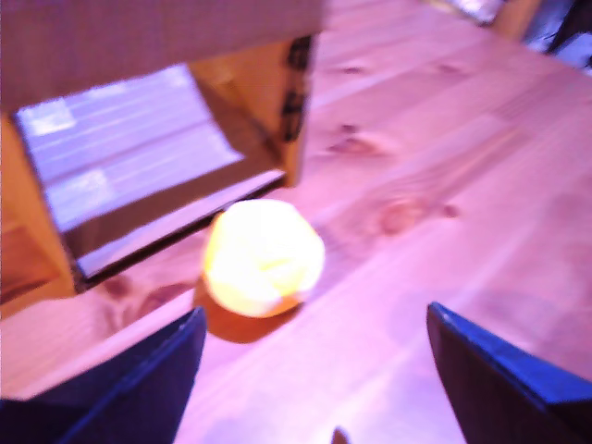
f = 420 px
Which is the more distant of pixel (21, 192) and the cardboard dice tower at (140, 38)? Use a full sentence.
From the camera's viewpoint, the farther of pixel (21, 192) and the cardboard dice tower at (140, 38) is pixel (21, 192).
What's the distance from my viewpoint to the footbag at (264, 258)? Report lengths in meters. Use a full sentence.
Looking through the camera, the footbag at (264, 258) is about 0.189 m away.
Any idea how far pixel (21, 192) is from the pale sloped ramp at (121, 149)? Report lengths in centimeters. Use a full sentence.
The distance separating pixel (21, 192) and the pale sloped ramp at (121, 149) is roughly 9.0 cm.
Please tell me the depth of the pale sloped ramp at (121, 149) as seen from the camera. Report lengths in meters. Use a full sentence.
The camera sees the pale sloped ramp at (121, 149) at a depth of 0.264 m.
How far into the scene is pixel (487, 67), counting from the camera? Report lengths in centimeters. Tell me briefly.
Along the camera's viewing axis, pixel (487, 67) is 45.1 cm out.
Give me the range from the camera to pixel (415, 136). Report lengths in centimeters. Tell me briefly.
Measured from the camera, pixel (415, 136) is 34.1 cm away.
